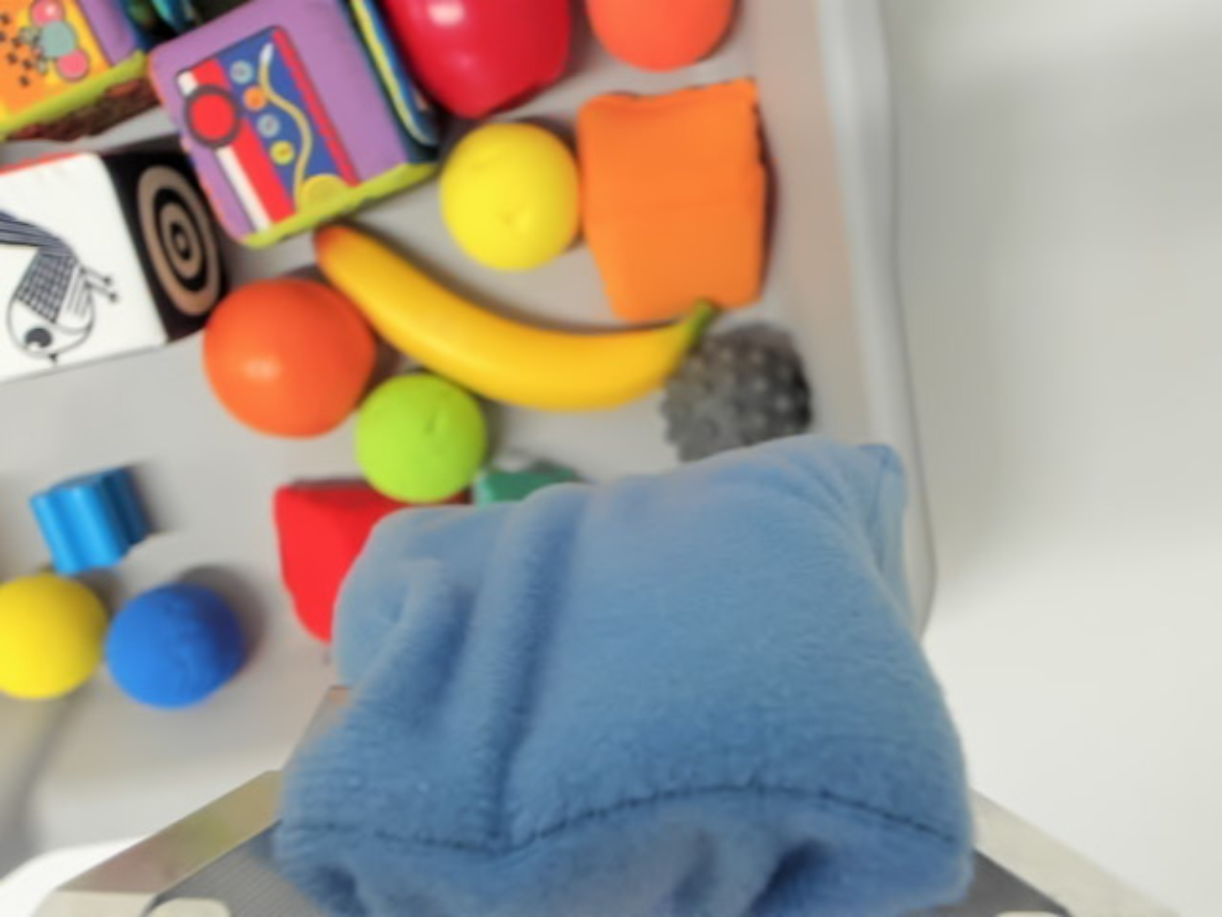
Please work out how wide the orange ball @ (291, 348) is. 6.8 cm
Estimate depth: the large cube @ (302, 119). 37.6 cm
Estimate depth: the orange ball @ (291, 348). 41.7 cm
